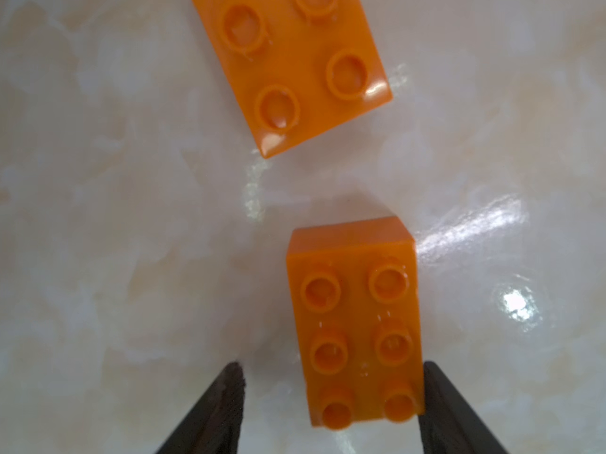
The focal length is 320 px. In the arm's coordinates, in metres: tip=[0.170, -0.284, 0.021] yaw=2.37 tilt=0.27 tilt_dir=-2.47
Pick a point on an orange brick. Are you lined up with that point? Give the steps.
Orange brick: pixel (358, 323)
Where the gripper would land: (334, 376)
Offset right in the picture ≈ 0.005 m
Offset up in the picture ≈ 0.025 m
Picture right, in the arm's axes = (cos(yaw), sin(yaw)) = (cos(2.37), sin(2.37)) = (-0.717, 0.697)
Picture up, in the arm's axes = (-sin(yaw), cos(yaw)) = (-0.697, -0.717)
Move = offset right × picture right + offset up × picture up = 0.005 × (-0.717, 0.697) + 0.025 × (-0.697, -0.717) = (-0.021, -0.014) m
New position = tip + move = (0.170, -0.284) + (-0.021, -0.014) = (0.149, -0.298) m
Length of the move = √((-0.021)² + (-0.014)²) = 0.025 m
Lined up (within 0.02 m)? 0.025 ≥ 0.02, so no
